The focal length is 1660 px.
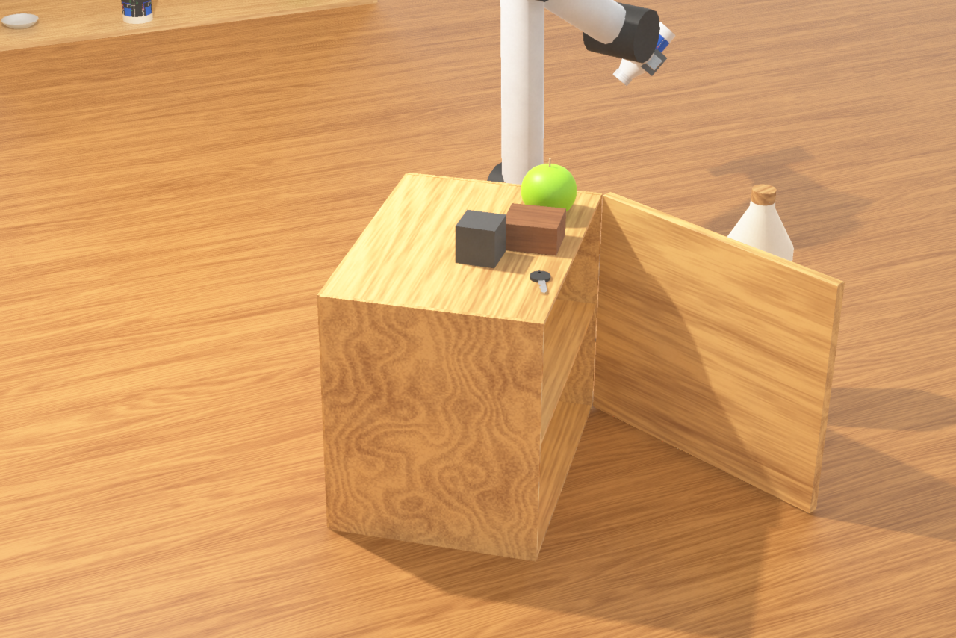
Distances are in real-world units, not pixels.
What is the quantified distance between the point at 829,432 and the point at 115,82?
5.680 ft

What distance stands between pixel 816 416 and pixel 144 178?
1.389 meters

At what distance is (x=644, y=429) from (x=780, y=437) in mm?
219

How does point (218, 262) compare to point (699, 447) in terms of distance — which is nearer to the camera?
point (699, 447)

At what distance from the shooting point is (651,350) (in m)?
2.089

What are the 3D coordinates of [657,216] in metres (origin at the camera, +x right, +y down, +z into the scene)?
(0.216, -0.124, 2.005)

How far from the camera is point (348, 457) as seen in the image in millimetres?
1903

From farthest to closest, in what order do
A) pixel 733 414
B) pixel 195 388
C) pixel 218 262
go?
pixel 218 262, pixel 195 388, pixel 733 414

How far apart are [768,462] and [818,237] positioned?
758 millimetres

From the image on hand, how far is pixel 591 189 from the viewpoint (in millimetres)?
2836

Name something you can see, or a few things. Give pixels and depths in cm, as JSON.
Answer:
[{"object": "key", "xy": [541, 279], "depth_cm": 184.4}, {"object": "block", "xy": [535, 228], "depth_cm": 189.6}]

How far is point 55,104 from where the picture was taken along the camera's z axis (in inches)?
124.80

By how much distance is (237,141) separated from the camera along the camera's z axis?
3012 millimetres

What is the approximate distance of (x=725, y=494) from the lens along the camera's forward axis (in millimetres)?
2030

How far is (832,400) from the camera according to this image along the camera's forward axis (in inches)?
87.73

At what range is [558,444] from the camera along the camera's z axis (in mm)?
2116

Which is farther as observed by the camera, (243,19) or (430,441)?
(243,19)

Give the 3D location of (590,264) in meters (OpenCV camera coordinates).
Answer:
(0.142, -0.068, 2.105)
